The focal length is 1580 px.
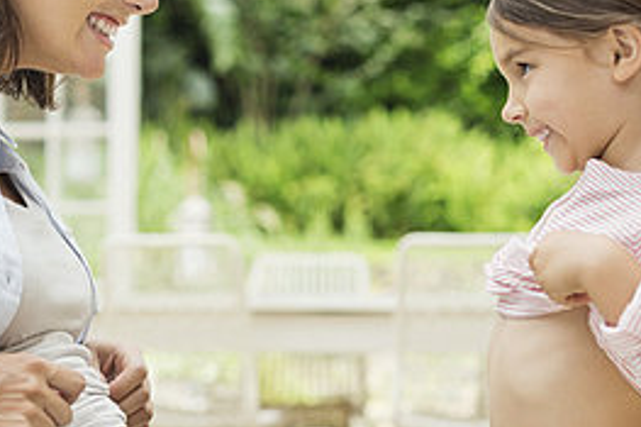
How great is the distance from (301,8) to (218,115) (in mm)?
1116

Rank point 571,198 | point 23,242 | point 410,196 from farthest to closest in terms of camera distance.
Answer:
point 410,196 → point 571,198 → point 23,242

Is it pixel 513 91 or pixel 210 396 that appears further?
pixel 210 396

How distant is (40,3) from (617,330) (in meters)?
0.62

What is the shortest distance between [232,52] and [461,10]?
2.10m

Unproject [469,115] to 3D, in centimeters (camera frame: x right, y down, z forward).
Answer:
(119, -78, 1277)

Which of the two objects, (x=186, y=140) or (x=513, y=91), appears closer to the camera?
(x=513, y=91)

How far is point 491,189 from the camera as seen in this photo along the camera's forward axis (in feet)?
38.6

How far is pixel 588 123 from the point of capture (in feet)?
5.54

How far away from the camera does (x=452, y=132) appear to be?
12069mm

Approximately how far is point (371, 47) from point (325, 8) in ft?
1.66

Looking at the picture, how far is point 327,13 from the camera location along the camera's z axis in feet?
42.7

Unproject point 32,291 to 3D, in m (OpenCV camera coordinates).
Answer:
(-0.25, 0.07, 1.39)

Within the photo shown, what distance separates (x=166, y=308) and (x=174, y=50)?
7.84 metres

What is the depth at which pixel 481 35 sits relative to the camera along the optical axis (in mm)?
12496

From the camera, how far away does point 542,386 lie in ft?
5.43

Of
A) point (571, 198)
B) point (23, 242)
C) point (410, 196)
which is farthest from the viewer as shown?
point (410, 196)

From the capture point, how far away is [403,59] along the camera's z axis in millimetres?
13024

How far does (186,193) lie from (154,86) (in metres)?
2.04

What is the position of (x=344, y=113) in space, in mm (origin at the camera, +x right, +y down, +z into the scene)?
(198, -818, 12970)

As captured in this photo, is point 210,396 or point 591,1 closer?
point 591,1

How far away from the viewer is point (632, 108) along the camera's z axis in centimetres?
169

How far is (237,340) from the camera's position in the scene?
4751 mm
